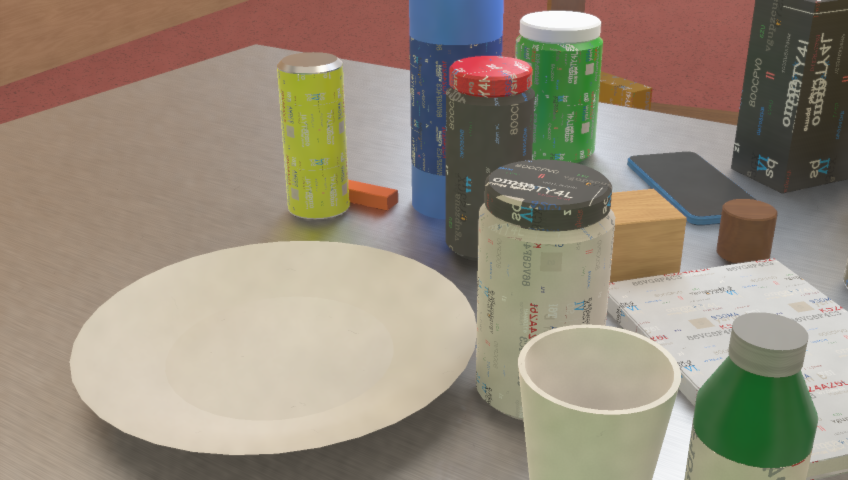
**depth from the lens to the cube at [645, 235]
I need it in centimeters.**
It's 66.1 centimeters away.

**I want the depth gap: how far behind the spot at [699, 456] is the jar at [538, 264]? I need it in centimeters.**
Depth difference is 8.2 centimeters.

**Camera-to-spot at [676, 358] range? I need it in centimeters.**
Close to 57.3 centimeters.

